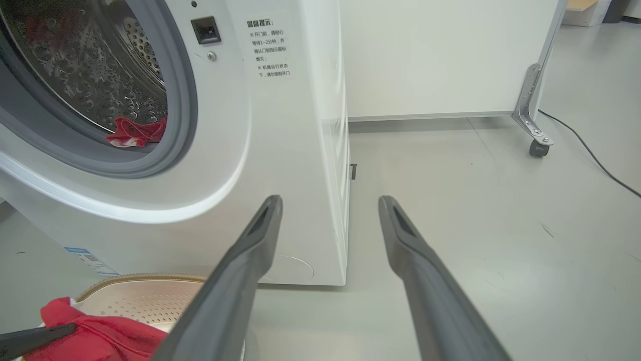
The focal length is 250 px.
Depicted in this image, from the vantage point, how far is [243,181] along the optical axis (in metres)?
0.301

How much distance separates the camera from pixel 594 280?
43.0 centimetres

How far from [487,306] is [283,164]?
43.7cm

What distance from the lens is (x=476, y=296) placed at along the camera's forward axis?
43.9 centimetres

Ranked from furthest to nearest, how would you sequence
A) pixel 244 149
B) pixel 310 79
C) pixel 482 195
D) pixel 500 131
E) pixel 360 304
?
pixel 500 131 → pixel 482 195 → pixel 360 304 → pixel 244 149 → pixel 310 79

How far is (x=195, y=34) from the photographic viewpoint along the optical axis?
8.45 inches

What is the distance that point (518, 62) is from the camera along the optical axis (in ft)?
2.286

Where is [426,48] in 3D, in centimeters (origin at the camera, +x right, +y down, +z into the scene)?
(31.3, -38.3, 71.0)

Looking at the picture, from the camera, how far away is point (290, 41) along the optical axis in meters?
0.197

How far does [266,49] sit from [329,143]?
125mm

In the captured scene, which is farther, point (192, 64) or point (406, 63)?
point (406, 63)

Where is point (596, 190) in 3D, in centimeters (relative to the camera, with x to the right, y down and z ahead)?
(70.0, 2.6, 58.8)

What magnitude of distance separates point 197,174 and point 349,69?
620mm

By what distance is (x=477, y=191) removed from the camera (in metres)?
0.640

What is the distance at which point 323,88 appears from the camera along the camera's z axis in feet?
0.807

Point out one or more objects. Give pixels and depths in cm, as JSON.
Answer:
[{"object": "drum", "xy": [100, 75], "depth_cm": 49.3}]

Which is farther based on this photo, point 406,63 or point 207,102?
point 406,63

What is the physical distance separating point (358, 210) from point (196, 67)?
0.489 meters
